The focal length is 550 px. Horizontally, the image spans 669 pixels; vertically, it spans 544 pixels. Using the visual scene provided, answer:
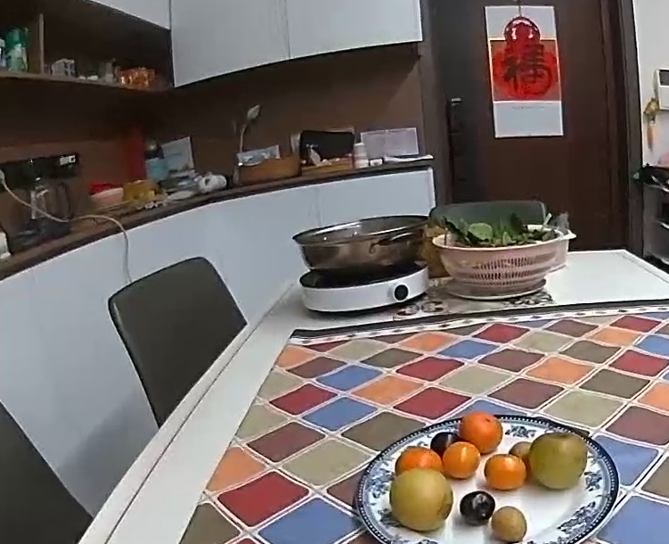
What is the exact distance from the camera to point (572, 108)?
238.4 centimetres

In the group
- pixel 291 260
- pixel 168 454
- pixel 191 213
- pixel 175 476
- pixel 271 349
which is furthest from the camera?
pixel 291 260

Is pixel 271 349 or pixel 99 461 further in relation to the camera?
pixel 99 461

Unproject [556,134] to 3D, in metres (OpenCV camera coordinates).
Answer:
(1.004, -0.698, 2.418)

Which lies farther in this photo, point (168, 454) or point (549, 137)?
point (549, 137)

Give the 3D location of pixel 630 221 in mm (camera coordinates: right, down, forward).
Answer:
(1343, -290, 2291)

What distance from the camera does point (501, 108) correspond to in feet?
8.004

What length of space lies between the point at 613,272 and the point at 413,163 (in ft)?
4.004

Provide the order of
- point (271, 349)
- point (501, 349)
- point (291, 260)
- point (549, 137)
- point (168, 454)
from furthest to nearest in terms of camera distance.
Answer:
point (549, 137) → point (291, 260) → point (271, 349) → point (501, 349) → point (168, 454)

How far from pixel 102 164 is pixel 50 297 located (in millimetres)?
1117

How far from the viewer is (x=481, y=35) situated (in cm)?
238.5

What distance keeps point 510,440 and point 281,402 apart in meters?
0.308

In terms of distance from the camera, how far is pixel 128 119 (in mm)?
2328

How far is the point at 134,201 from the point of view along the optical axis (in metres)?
2.050

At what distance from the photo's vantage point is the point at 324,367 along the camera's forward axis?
2.521ft

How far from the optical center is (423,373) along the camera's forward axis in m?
0.686

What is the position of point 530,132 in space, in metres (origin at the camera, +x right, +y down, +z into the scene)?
(0.881, -0.694, 2.439)

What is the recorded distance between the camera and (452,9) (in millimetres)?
2385

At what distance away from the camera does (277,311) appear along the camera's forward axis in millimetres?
1133

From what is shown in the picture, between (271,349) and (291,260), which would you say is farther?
(291,260)

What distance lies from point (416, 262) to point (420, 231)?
7.8 cm

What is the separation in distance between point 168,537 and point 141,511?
66 mm

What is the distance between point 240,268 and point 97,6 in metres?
1.217
